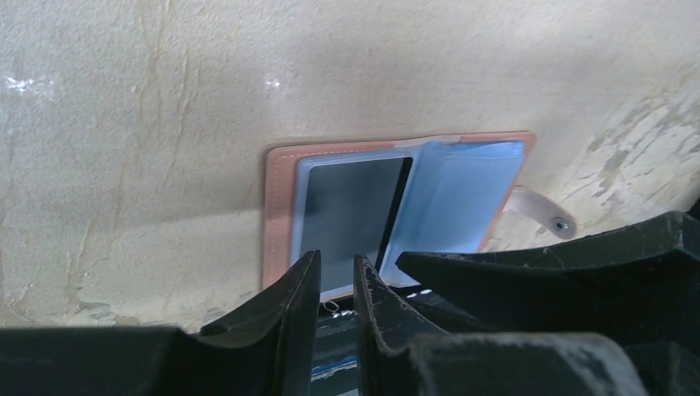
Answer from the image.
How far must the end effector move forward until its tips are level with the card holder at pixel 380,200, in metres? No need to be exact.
~0.04m.

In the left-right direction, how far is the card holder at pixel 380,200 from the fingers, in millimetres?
21mm right.

